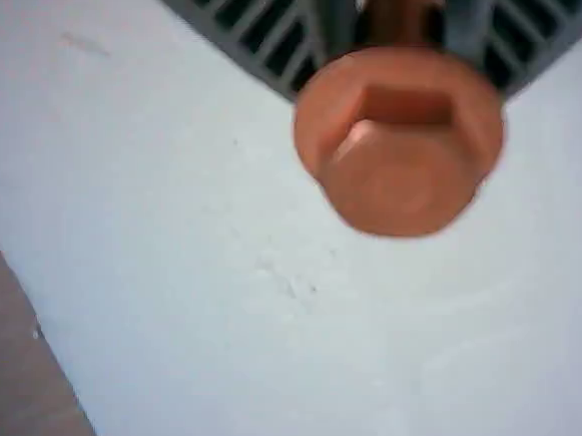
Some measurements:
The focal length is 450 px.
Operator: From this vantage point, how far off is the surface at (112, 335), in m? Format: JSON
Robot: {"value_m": 0.26}
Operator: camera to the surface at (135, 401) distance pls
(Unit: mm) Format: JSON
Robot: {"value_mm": 262}
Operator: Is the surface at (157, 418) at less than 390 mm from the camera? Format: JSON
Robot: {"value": true}
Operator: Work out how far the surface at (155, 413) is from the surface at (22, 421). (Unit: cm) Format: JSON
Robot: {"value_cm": 7}
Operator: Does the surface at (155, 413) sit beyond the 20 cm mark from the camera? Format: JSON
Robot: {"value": true}
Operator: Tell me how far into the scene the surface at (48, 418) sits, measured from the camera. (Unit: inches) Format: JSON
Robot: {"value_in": 10}
